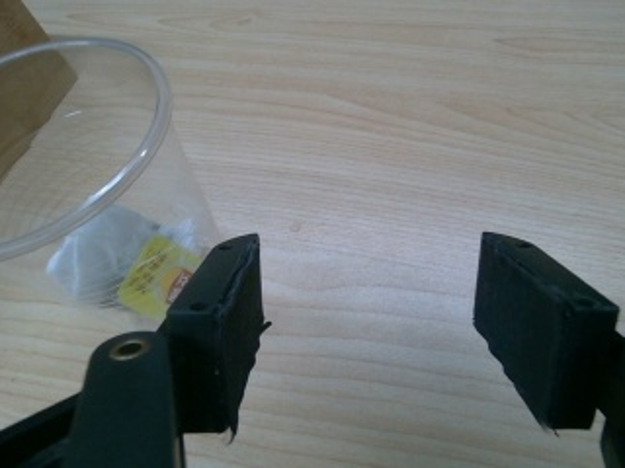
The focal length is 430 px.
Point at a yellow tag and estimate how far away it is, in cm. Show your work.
Position in the image: (163, 268)
Edges: (137, 311), (177, 246)
Size in pixels = sqrt((177 - 137)^2 + (311 - 246)^2) = 76 px
Real size ≈ 2.7 cm
Distance from the camera = focal length * real size / size in pixels = 430 * 2.7 / 76 = 15.3 cm
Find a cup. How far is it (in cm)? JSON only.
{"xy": [61, 199], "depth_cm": 21.3}
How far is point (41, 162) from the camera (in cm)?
22.9
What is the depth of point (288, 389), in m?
0.154
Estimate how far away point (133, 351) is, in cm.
6.6
